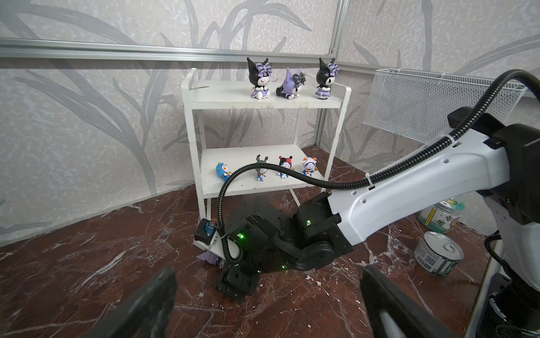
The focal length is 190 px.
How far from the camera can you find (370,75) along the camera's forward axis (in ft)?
2.56

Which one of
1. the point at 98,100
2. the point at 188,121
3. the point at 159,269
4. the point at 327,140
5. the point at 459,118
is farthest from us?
the point at 327,140

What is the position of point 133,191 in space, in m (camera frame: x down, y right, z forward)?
(0.069, -0.435, 0.608)

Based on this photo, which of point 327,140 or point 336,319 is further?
point 327,140

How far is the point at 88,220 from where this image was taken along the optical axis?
52.1 cm

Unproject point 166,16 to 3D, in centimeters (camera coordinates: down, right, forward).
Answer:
(-36.3, -26.2, 48.5)

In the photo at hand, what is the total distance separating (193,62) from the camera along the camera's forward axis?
56.3cm

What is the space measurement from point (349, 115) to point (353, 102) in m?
0.06

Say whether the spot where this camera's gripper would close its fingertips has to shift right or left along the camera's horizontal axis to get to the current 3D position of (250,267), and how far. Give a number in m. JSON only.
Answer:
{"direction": "left", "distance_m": 0.031}

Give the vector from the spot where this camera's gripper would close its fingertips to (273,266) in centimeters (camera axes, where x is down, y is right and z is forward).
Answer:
(9.2, 0.8, 20.3)

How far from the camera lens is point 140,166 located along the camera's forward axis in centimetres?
59.3

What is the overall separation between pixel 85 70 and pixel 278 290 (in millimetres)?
636

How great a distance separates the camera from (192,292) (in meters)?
0.39

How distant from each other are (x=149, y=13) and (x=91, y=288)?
1.934 ft

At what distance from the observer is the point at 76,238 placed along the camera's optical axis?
0.47 metres

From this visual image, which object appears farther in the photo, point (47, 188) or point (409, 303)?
point (47, 188)

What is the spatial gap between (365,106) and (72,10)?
3.082 ft

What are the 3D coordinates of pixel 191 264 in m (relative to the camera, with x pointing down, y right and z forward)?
(0.207, -0.180, 0.438)

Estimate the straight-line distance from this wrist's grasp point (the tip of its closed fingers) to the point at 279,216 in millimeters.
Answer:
203

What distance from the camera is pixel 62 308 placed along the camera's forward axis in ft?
1.16

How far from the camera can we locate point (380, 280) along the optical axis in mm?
80

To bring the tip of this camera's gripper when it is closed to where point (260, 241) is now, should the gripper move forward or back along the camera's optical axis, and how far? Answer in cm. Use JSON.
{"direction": "forward", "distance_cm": 17.8}

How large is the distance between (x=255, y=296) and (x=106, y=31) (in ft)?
2.10

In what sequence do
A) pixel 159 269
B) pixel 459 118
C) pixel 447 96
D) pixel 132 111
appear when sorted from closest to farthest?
pixel 459 118, pixel 159 269, pixel 132 111, pixel 447 96

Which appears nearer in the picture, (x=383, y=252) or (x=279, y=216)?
(x=279, y=216)

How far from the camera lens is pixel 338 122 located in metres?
0.38

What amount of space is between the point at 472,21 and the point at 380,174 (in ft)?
2.12
